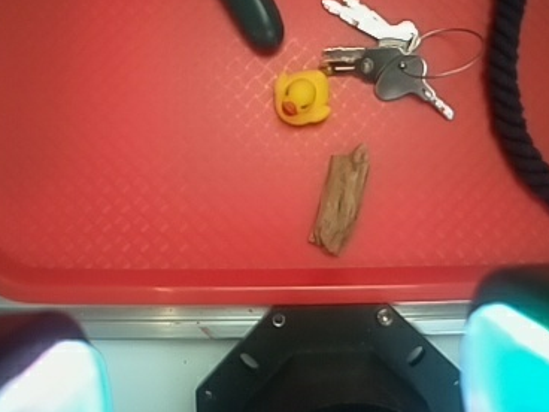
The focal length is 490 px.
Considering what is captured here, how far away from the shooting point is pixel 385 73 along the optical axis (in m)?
0.285

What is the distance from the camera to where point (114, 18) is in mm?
297

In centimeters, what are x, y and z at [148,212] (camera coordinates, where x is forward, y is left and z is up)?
(29.5, 7.5, -0.4)

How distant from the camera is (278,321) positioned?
0.898 ft

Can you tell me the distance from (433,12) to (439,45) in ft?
0.071

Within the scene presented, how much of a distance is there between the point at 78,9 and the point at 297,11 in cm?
13.7

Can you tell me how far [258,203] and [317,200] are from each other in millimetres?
35

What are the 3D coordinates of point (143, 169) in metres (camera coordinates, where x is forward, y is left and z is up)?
(0.296, 0.078, 0.022)

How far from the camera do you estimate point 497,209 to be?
0.959ft

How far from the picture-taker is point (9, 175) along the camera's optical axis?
296mm

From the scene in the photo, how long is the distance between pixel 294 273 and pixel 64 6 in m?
0.217

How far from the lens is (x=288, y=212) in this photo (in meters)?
0.294

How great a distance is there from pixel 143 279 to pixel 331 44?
0.179 meters

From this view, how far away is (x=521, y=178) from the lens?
0.286 meters

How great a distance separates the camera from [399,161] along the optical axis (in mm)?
293

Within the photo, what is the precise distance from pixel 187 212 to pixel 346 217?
0.094 m

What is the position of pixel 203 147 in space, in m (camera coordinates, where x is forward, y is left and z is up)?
(0.295, 0.043, 0.035)

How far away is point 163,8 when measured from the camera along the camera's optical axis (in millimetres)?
297
